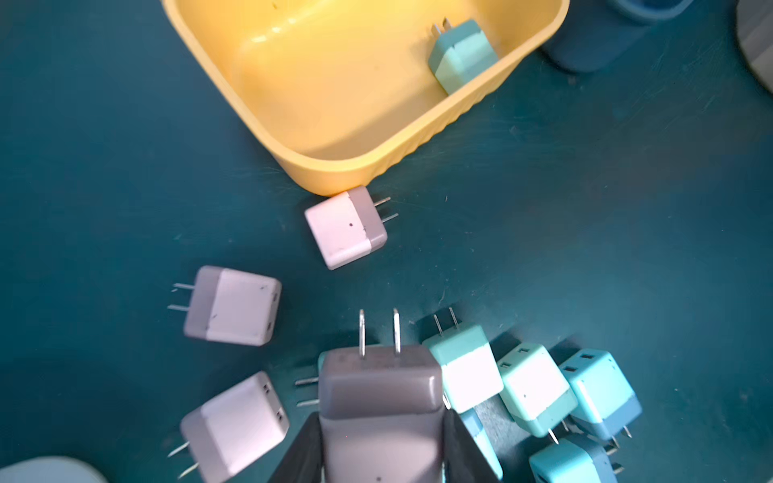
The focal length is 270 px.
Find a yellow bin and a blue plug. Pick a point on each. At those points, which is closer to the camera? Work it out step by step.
Yellow bin: pixel (323, 76), depth: about 21.3 cm
Blue plug: pixel (608, 409), depth: about 18.9 cm
Depths: 18.9 < 21.3
Answer: blue plug
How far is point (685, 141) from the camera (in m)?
0.265
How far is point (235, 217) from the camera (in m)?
0.192
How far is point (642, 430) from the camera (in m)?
0.218
